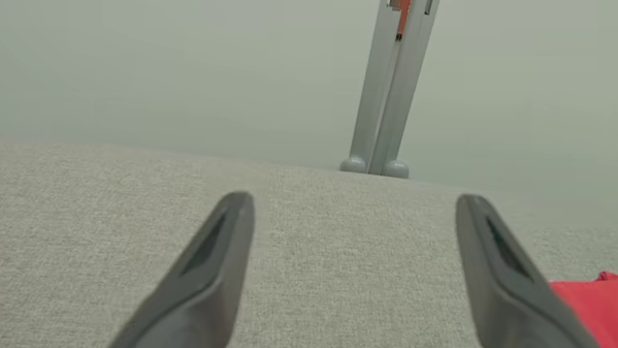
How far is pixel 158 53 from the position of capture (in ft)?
2.28

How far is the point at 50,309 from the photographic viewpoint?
258 millimetres

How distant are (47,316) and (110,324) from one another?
3.2cm

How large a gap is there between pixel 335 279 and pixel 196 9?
48.8 centimetres

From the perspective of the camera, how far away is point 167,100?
2.385 ft

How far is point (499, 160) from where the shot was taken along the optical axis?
31.57 inches

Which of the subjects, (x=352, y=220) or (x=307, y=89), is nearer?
(x=352, y=220)

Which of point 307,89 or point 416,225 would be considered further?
point 307,89

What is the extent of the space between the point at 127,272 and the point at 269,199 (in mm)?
125

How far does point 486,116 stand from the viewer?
764 millimetres

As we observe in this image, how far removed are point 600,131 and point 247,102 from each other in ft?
1.84

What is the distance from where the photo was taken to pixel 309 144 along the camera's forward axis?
0.77 metres

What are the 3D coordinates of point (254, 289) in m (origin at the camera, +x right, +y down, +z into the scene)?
(-0.031, 0.066, 0.288)

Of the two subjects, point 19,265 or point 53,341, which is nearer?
point 53,341

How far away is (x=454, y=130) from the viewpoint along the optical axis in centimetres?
77.3

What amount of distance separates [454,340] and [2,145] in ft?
1.24

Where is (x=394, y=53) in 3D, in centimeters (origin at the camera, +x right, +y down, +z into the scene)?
(12.3, -17.2, 71.2)

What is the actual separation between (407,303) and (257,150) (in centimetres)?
50.8

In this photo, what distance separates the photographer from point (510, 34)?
2.305 feet

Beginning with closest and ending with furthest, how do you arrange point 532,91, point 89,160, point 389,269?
point 389,269 < point 89,160 < point 532,91

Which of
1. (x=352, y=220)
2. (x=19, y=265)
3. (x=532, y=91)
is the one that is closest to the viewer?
(x=19, y=265)

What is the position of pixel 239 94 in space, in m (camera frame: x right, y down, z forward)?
(-0.097, -0.114, 0.729)

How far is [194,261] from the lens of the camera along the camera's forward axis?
0.287 ft
